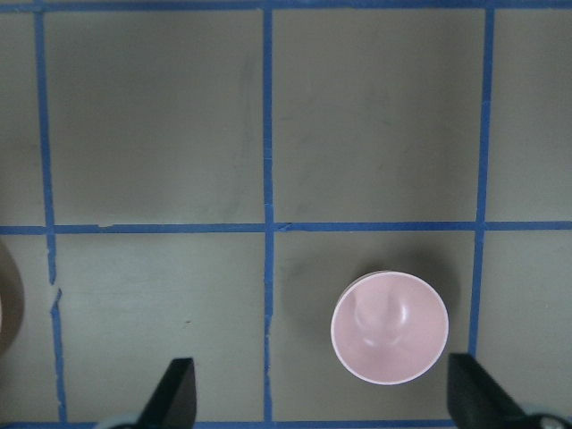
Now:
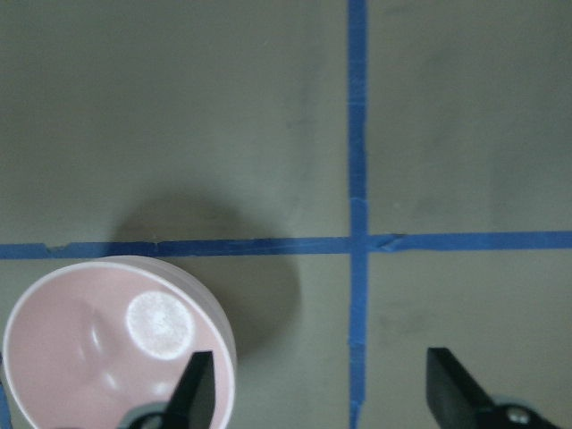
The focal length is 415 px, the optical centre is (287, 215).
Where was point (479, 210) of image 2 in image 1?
[328, 211]
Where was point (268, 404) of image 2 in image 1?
[218, 320]
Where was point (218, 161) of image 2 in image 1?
[196, 181]
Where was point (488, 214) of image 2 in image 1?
[333, 213]
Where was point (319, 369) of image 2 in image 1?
[247, 298]
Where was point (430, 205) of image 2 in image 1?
[304, 207]
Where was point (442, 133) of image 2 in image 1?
[309, 172]
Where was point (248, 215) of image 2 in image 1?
[211, 211]
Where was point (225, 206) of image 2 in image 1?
[199, 205]
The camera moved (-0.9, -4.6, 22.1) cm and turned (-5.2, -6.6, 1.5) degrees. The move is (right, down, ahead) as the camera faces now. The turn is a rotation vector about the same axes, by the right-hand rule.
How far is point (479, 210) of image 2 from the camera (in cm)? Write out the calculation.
Same point in image 1: (328, 211)
Lens distortion: small
Without the rotation = (328, 211) rotated by (5.2, 6.6, -1.5) degrees = (377, 171)
Disparity in x = 377 - 479 = -102 px
Pixels from centre = 377 - 287 = 90 px
Depth = (focal length * move right - pixels from centre * move ahead) / disparity = (415 * (-0.9) - 90 * 22.1) / (-102) = (-373.5 - 1989) / (-102) = -2362.5 / (-102) = 23.2 cm
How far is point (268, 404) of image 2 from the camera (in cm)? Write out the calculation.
Same point in image 1: (218, 320)
Lens distortion: small
Without the rotation = (218, 320) rotated by (5.2, 6.6, -1.5) degrees = (269, 281)
Disparity in y = 281 - 404 = -123 px
Pixels from centre = 281 - 215 = 66 px
Depth = (focal length * move down - pixels from centre * move ahead) / disparity = (415 * (-4.6) - 66 * 22.1) / (-123) = (-1909 - 1458.6) / (-123) = -3367.6 / (-123) = 27.4 cm
